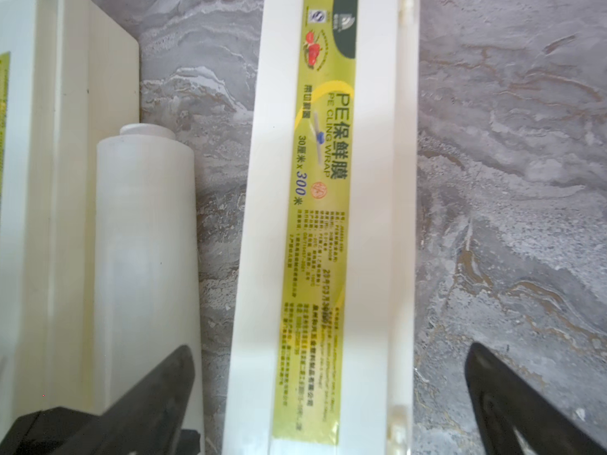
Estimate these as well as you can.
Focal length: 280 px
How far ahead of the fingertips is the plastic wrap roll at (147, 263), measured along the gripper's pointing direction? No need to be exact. 9 centimeters
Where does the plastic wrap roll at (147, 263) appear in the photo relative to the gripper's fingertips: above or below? above
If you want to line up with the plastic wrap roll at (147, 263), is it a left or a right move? left
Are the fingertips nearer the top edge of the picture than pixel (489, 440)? yes
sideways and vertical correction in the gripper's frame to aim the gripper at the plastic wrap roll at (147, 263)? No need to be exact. 13 centimeters to the left, then 4 centimeters down
